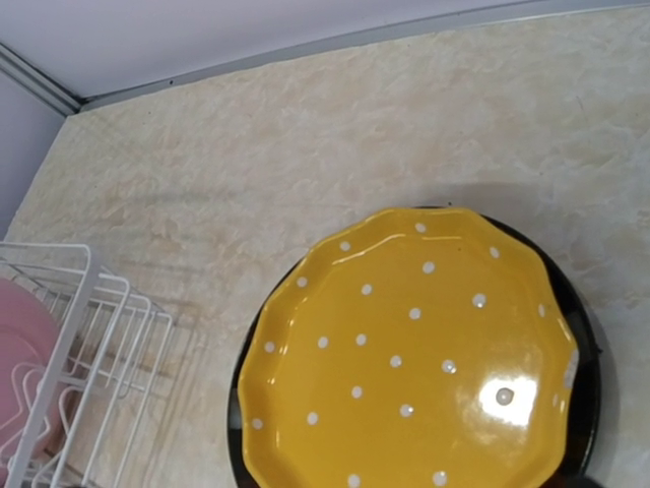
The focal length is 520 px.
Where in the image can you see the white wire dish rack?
(89, 266)

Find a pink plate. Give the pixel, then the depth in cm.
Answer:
[20,346], 45.1 cm

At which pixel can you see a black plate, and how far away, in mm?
[586,397], 215 mm

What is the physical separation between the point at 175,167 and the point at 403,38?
274mm

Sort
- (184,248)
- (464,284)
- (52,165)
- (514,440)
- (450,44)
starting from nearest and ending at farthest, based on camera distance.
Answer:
(514,440), (464,284), (450,44), (184,248), (52,165)

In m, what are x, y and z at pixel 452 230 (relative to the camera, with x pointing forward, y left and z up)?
(0.287, -0.075, 0.008)

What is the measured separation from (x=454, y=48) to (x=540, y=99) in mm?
99

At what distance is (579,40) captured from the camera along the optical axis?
13.30 inches

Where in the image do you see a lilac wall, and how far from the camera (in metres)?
(203,31), 0.579 metres

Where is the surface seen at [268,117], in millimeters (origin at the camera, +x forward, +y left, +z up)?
(493, 50, 123)

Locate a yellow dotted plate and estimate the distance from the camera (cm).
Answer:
(416, 356), 27.3 cm

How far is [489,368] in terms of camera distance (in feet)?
0.812

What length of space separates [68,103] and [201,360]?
0.671 meters

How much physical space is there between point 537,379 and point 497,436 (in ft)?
0.109

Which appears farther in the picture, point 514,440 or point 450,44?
point 450,44

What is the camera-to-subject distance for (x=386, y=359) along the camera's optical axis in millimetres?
282

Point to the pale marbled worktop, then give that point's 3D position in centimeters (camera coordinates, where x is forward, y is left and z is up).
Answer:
(305, 153), at (44.0, 1.3, 7.8)

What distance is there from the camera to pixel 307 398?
29.9 centimetres

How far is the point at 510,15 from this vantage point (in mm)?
387

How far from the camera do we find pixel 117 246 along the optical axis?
0.542m

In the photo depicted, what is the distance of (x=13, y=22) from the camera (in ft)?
2.223

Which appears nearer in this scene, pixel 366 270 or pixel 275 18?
pixel 366 270

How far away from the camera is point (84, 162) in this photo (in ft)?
2.280
